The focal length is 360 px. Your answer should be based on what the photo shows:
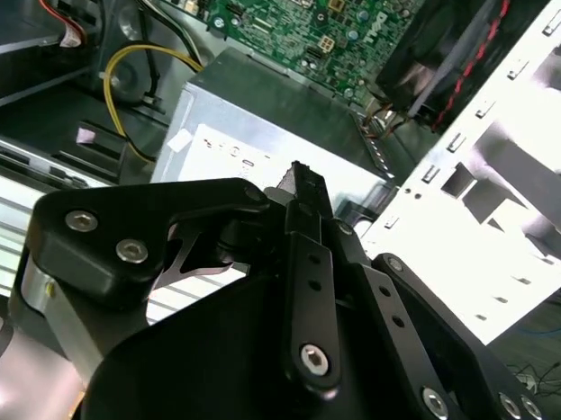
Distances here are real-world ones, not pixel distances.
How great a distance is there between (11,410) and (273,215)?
1.411 feet

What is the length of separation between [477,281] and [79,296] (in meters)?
0.510

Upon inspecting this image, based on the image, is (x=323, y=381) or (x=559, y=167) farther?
(x=559, y=167)

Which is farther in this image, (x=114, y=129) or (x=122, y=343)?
(x=114, y=129)

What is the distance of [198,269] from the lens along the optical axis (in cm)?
10.6

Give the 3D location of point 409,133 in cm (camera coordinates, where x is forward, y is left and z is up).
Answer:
(25.9, -9.4, 5.6)

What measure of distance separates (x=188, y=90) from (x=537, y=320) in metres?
2.041

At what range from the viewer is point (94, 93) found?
343 mm

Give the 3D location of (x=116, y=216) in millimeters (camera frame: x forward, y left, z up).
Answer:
(82, 38, -1)

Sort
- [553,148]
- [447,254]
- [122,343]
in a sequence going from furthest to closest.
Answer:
[447,254]
[553,148]
[122,343]

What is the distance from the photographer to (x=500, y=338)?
176.0 centimetres

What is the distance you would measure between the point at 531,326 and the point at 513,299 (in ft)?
5.147

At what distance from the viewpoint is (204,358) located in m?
0.064

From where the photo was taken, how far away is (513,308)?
1.642 ft

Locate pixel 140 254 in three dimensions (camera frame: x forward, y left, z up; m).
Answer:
(0.076, 0.030, -0.009)

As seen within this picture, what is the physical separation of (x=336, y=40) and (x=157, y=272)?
0.971 ft

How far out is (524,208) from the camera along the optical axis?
36.5cm

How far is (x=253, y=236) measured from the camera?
0.116 m

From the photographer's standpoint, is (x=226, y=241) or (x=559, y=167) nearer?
(x=226, y=241)

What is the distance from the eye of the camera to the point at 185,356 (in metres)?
0.063

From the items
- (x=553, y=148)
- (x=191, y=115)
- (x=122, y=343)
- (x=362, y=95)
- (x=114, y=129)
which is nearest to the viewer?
(x=122, y=343)

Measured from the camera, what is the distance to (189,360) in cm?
6.3

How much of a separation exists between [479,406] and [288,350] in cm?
4.9
